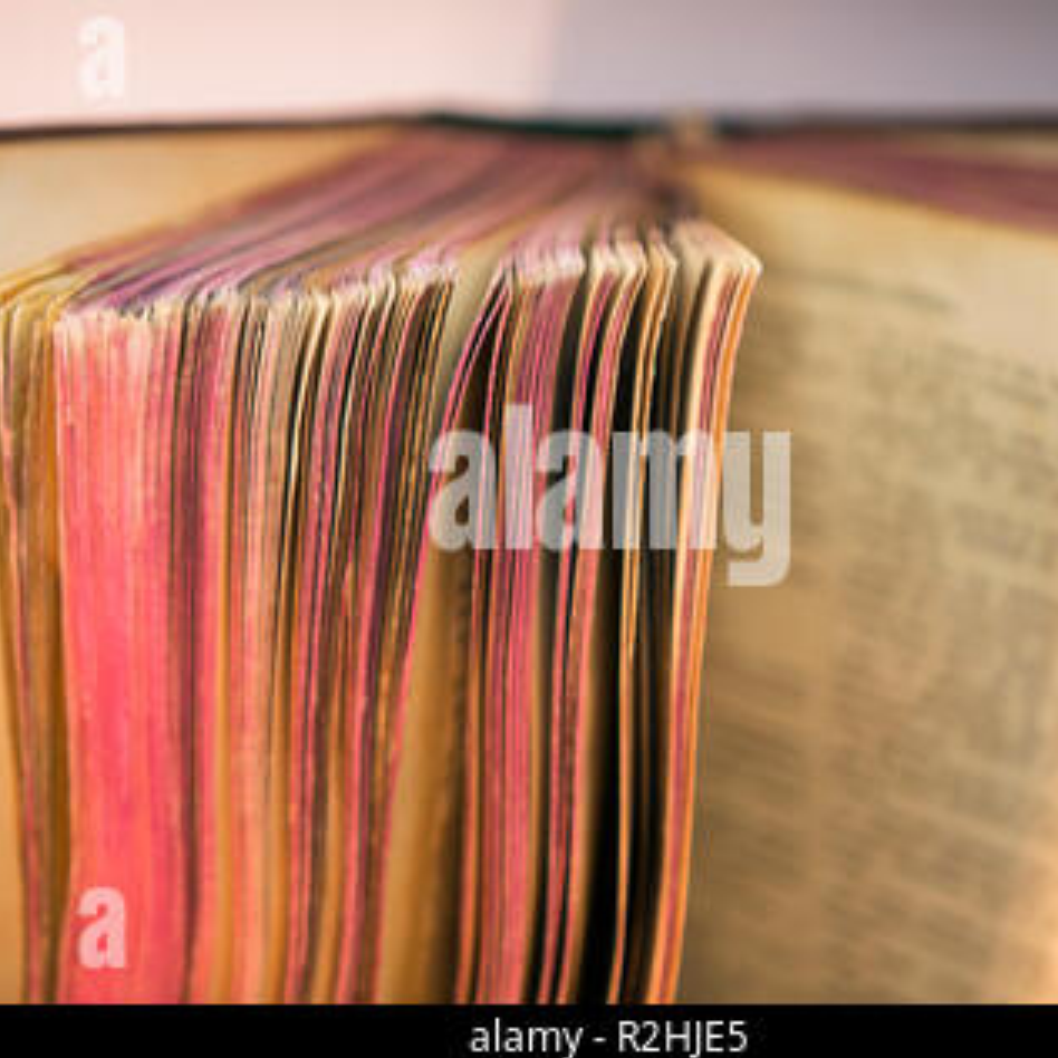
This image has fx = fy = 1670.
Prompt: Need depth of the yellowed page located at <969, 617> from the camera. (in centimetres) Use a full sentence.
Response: The photo places the yellowed page located at <969, 617> at a depth of 17.3 cm.

